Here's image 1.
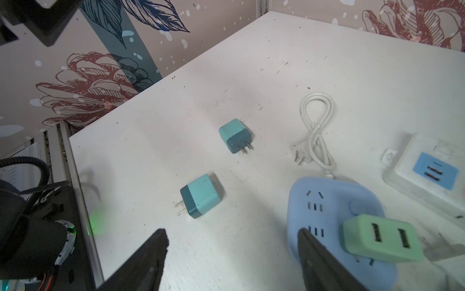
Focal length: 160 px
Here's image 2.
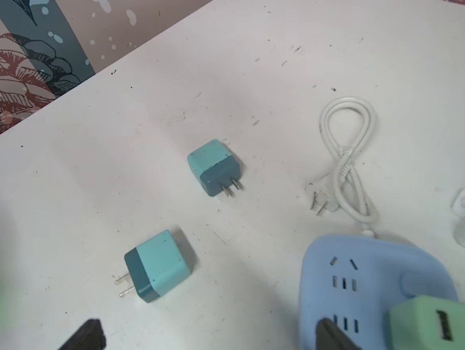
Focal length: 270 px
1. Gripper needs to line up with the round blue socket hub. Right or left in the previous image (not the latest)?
Right.
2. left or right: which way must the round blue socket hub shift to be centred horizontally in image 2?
Left.
